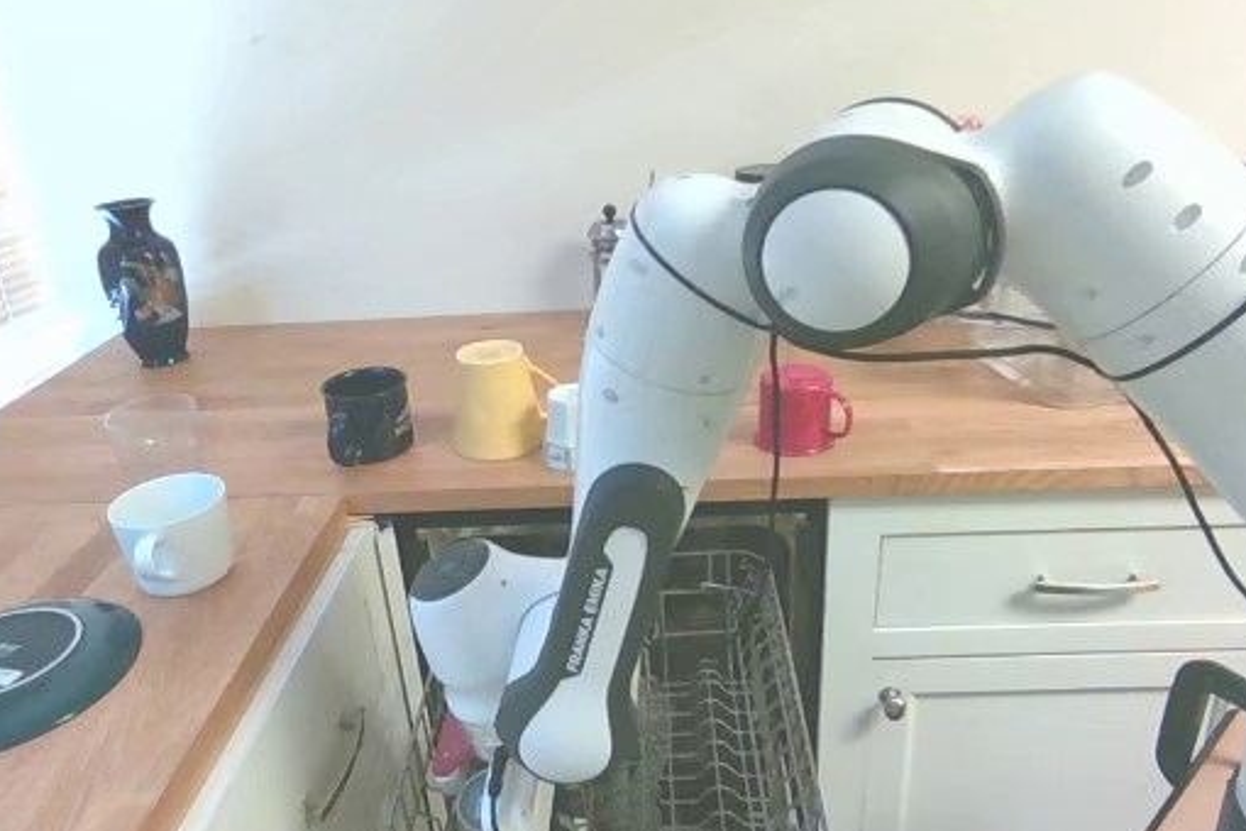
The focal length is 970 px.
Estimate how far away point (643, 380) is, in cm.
60.1
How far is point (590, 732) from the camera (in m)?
0.654
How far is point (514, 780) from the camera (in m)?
0.780
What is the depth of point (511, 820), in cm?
75.8
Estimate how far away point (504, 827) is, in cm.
75.9
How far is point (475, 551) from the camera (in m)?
0.750
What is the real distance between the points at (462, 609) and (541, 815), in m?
0.216
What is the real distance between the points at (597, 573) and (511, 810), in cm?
25.9
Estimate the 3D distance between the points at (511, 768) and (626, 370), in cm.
37.5
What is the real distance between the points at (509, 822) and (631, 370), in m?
0.388
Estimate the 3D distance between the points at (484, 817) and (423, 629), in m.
0.161
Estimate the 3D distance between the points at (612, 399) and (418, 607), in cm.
24.3
